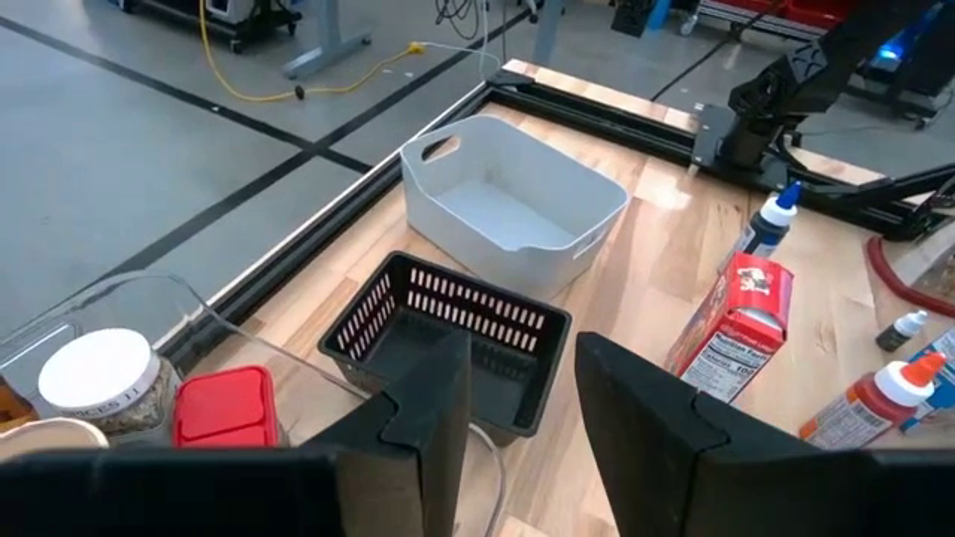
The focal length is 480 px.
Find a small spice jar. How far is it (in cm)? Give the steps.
Pixel: (108, 382)
Opposite edges: (59, 349), (169, 415)
Apparent size = √((169 - 59)² + (415 - 349)²) = 128 px
Actual size ≈ 5.9 cm
Depth = focal length · actual size / apparent size = 480 · 5.9 / 128 = 22.1 cm
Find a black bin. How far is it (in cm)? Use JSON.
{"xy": [420, 300], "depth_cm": 41.1}
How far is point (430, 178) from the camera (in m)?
0.52
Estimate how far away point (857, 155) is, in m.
2.72
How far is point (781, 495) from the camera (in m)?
0.04
